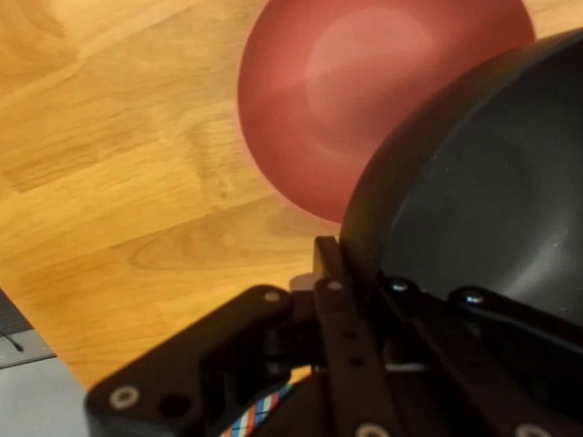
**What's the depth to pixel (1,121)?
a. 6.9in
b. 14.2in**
b

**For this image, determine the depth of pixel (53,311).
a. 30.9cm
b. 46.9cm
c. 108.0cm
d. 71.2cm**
b

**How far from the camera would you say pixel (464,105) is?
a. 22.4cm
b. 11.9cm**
b

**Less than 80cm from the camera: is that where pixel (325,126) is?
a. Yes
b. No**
a

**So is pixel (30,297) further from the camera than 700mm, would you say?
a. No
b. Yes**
a

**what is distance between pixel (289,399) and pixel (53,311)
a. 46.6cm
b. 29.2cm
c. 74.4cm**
a

